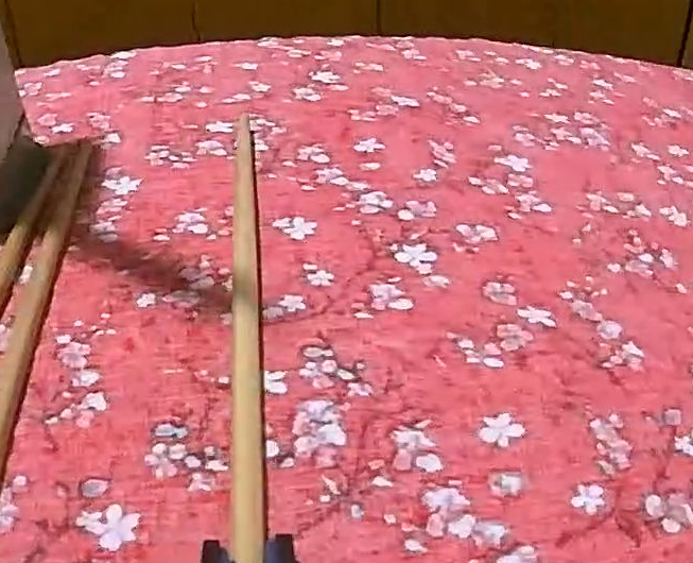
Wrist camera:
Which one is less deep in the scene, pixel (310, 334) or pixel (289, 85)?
pixel (310, 334)
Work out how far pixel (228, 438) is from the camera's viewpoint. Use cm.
~14.5 cm
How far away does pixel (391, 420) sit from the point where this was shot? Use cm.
~15.1 cm
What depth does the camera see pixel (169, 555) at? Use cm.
~12.2 cm
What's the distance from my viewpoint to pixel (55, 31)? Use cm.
~118.4 cm
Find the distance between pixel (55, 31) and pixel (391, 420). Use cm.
~131.6 cm
